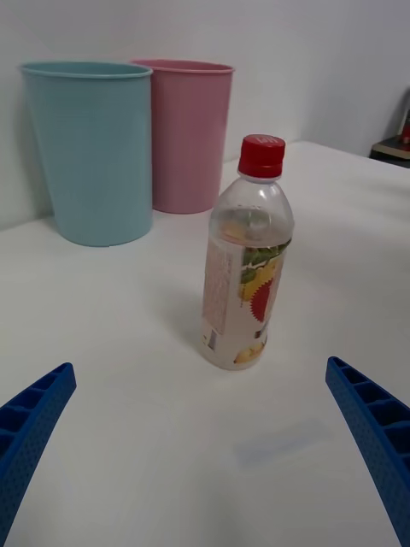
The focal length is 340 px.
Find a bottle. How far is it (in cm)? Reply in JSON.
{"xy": [249, 232], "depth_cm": 24.3}
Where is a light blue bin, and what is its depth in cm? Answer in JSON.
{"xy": [94, 138], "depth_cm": 40.6}
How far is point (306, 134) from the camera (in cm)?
105.3
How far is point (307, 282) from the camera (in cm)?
45.0
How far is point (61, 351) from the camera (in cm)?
33.9
